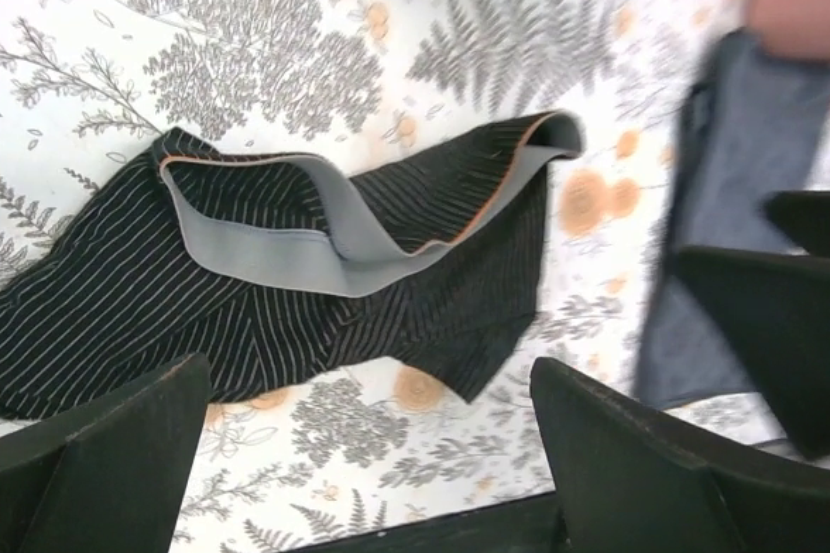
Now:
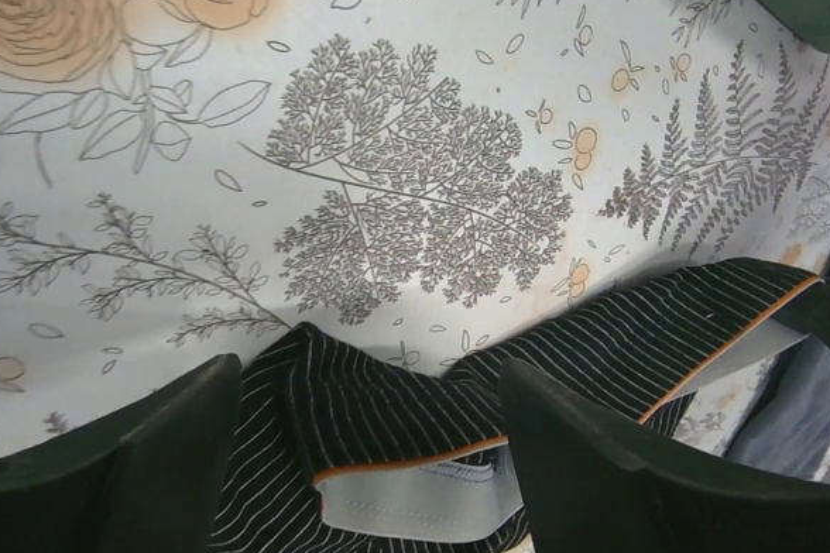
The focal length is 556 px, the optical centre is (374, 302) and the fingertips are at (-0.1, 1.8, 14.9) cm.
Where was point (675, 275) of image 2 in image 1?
[486, 128]
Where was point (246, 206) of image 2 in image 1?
[118, 38]
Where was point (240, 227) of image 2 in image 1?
[116, 52]
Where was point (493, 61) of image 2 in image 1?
out of view
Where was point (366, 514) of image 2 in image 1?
[221, 255]
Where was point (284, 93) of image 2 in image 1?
out of view
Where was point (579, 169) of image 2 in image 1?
[377, 38]
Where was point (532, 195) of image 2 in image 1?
[341, 54]
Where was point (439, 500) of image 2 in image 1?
[285, 253]
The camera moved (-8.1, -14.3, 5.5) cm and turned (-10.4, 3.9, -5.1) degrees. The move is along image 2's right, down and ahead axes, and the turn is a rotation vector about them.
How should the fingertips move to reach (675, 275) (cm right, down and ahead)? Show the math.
Same point in image 1: (486, 128)
Lens distortion: small
With the camera's turn undone = (486, 128) rotated by (10.4, -3.9, 5.1) degrees = (475, 22)
Shift in y = 22 - 275 = -253 px
Pixels from centre = 22 - 302 = -280 px
Depth = (focal length * move down - pixels from centre * move ahead) / shift = (556 * (-14.3) - (-280) * 5.5) / (-253) = (-7950.8 - (-1540)) / (-253) = -6410.8 / (-253) = 25.3 cm
Right of the camera: about 13.9 cm
Down from the camera: about -1.2 cm
Offset = (right, down, depth) - fingertips = (13.9, -1.2, 25.3) - (-0.1, 1.8, 14.9) = (14.0, -3.0, 10.4) cm
Would closing now pinch that exact spot? no
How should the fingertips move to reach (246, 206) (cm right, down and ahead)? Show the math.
Same point in image 1: (118, 38)
Lens distortion: small
With the camera's turn undone = (118, 38) rotated by (10.4, -3.9, 5.1) degrees = (70, -140)
Shift in y = -140 - 206 = -346 px
Pixels from centre = -140 - 302 = -442 px
Depth = (focal length * move down - pixels from centre * move ahead) / shift = (556 * (-14.3) - (-442) * 5.5) / (-346) = (-7950.8 - (-2431)) / (-346) = -5519.8 / (-346) = 16.0 cm
Right of the camera = (x - centre x) * depth / focal length = (246 - 374) * 16.0 / 556 = -3.7 cm
Down from the camera = (y - centre y) * depth / focal length = (206 - 302) * 16.0 / 556 = -2.8 cm
Offset = (right, down, depth) - fingertips = (-3.7, -2.8, 16.0) - (-0.1, 1.8, 14.9) = (-3.6, -4.6, 1.1) cm
Would closing now pinch that exact spot? no
